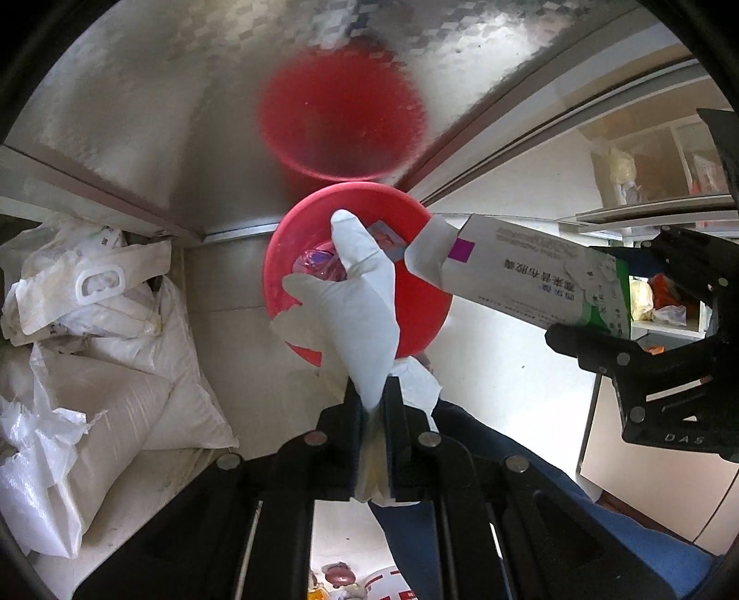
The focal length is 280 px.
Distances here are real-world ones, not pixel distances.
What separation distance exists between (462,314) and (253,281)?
432 millimetres

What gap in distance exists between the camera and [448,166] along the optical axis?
0.296 meters

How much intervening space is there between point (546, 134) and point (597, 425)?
3.812ft

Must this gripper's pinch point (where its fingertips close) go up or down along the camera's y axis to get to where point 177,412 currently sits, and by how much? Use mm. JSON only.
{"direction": "down", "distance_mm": 114}

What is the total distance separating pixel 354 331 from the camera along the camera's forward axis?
0.406 ft

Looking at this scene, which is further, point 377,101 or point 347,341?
point 377,101

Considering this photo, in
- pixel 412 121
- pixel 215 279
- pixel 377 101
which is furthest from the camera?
pixel 215 279

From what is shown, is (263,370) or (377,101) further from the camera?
(263,370)

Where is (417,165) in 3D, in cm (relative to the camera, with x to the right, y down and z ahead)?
(5.0, -16.7, 29.1)

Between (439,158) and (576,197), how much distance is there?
32.1 cm

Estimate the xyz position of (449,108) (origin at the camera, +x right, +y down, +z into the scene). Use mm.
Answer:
(58, -156, 171)

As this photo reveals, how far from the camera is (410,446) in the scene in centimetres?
8.1

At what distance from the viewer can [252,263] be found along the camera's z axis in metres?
0.466

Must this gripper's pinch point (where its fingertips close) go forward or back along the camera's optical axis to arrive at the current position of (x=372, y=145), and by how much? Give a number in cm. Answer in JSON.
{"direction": "forward", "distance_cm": 10.0}

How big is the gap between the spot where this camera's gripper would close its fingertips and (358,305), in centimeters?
3.8

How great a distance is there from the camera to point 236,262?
0.459m

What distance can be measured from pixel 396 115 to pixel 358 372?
0.189 metres

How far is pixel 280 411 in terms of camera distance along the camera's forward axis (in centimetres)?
50.0

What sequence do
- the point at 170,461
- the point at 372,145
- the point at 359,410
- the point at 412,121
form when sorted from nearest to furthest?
the point at 359,410 → the point at 412,121 → the point at 372,145 → the point at 170,461

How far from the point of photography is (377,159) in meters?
0.263

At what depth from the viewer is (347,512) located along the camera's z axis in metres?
0.573

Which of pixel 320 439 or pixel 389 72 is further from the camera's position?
pixel 389 72

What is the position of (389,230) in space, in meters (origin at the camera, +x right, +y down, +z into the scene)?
(0.021, -0.112, 0.379)

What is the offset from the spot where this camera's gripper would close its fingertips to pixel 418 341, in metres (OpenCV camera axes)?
(0.056, 0.003, 0.221)

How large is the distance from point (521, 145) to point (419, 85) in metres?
0.143

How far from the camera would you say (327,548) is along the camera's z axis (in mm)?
570

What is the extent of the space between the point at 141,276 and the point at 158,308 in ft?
0.185
